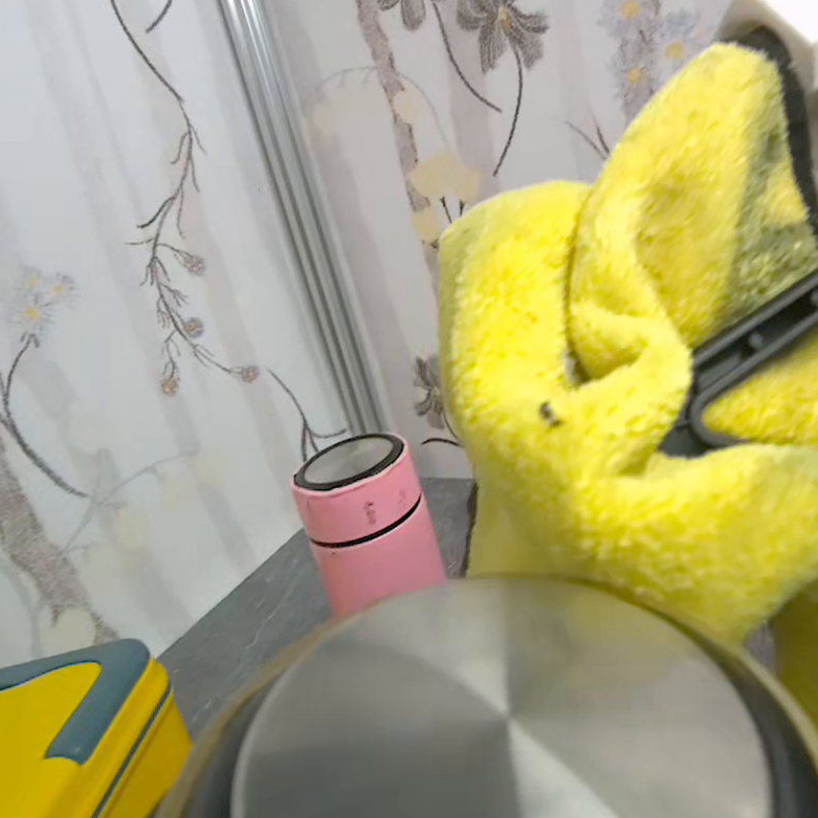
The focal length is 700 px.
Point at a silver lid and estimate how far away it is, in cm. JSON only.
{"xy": [502, 780], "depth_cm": 6.7}
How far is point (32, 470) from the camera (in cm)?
58.5
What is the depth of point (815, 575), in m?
0.105
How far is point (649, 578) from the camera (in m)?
0.102
